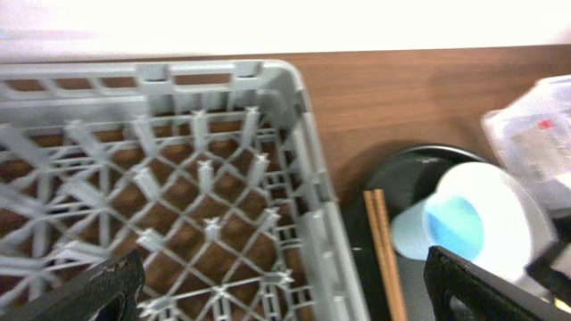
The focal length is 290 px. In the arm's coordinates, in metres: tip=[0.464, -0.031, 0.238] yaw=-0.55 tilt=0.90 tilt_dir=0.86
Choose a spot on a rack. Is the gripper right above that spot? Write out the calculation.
Rack: at (303, 134)
Where the gripper would land: (239, 284)
Gap right in the picture ≈ 0.052 m
Gap up in the picture ≈ 0.143 m
Picture right, in the arm's axes = (cos(yaw), sin(yaw)) = (cos(-0.55), sin(-0.55)) = (0.853, -0.523)
Picture up, in the arm's axes = (-sin(yaw), cos(yaw)) = (0.523, 0.853)
Move = gap right × picture right + gap up × picture up = 0.052 × (0.853, -0.523) + 0.143 × (0.523, 0.853) = (0.119, 0.095) m
New position = tip + move = (0.464, -0.031) + (0.119, 0.095) = (0.583, 0.064) m
Distance to move = √(0.119² + 0.095²) = 0.152 m
Lined up (within 0.02 m)? 0.152 ≥ 0.02, so no
